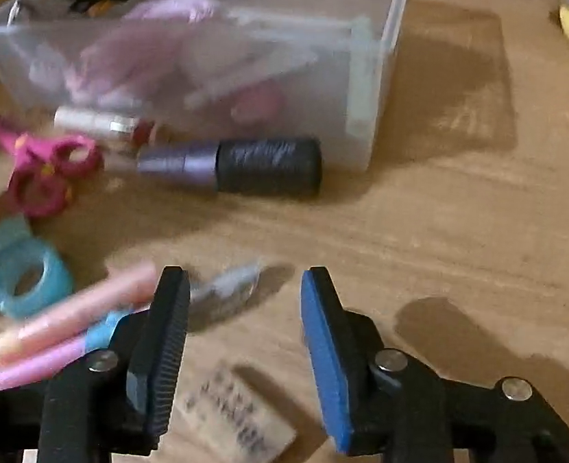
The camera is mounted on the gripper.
Can you tell how far the small stamp at (243, 422) is from the camera?
A) 12.9 centimeters
B) 20.5 centimeters
C) 32.7 centimeters
A
Can you tell how far point (413, 306) is from the camera?
A) 15.9 centimeters
B) 7.4 centimeters
A
Can you tell how far point (424, 411) is from the camera?
A) 6.8 centimeters
B) 14.2 centimeters
C) 29.5 centimeters
A
Can you tell how far point (471, 334) is from the camera?
A) 7.6 centimeters
B) 15.0 centimeters
C) 3.9 centimeters
D) 2.0 centimeters
B
Can you tell how far point (453, 104) is from the camera?
A) 22.5 centimeters
B) 13.0 centimeters
C) 38.7 centimeters
A
Can you tell how far point (481, 255) is from the camera?
A) 69.4 centimeters
B) 34.2 centimeters
C) 16.9 centimeters
D) 8.3 centimeters
C
Between point (139, 350) and point (136, 308), which is at greater depth?
A) point (139, 350)
B) point (136, 308)
B
